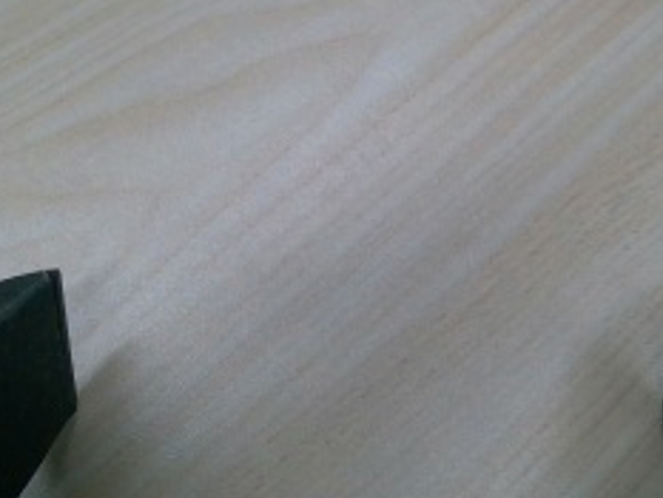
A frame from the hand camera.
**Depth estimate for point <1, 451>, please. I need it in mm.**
It's about 66 mm away.

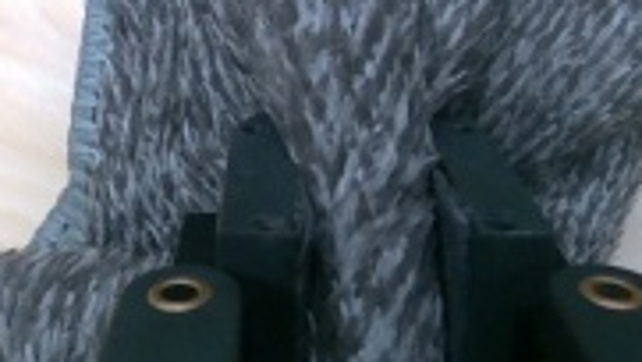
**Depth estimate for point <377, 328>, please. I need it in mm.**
It's about 81 mm away.

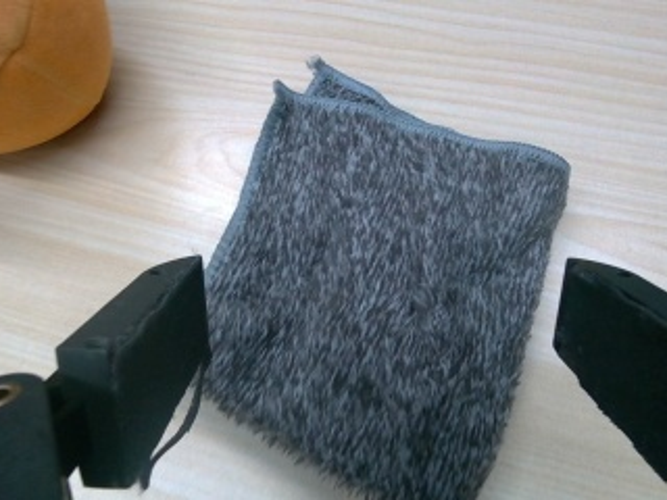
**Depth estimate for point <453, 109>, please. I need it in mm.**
It's about 229 mm away.

